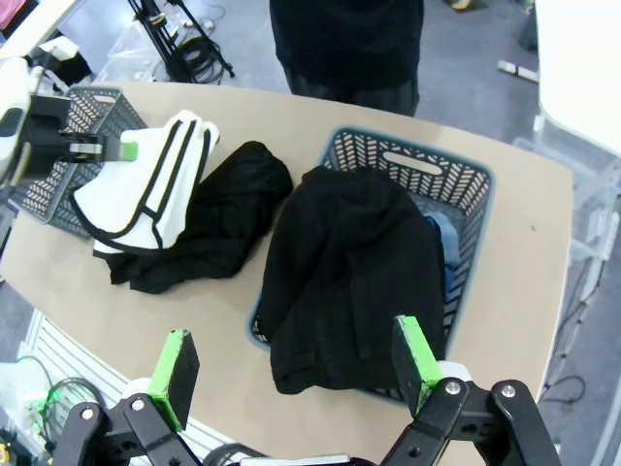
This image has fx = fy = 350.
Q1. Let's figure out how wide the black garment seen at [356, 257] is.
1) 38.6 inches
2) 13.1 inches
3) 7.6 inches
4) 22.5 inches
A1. 3

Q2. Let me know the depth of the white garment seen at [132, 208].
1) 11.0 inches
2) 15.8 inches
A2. 2

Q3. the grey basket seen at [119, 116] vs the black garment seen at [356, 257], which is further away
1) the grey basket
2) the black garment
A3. 1

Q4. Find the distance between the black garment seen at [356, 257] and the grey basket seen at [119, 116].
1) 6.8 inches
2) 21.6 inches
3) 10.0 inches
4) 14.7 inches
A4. 2

